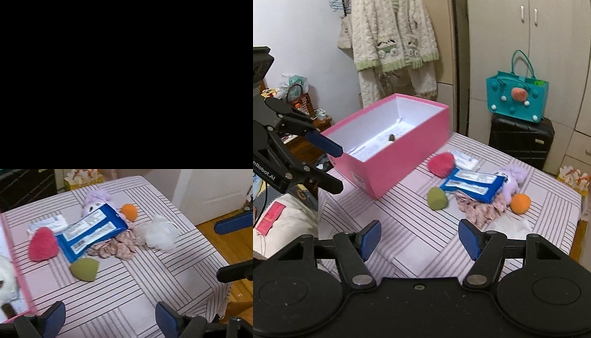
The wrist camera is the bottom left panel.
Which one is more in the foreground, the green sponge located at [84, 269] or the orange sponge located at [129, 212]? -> The green sponge.
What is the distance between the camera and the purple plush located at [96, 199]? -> 43.8 centimeters.
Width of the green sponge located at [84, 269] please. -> 5.0 centimeters.
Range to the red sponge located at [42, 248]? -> 36.1 centimeters.
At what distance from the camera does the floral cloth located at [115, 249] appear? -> 38.1 centimeters.
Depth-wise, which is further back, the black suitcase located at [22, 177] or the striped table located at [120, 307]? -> The black suitcase.
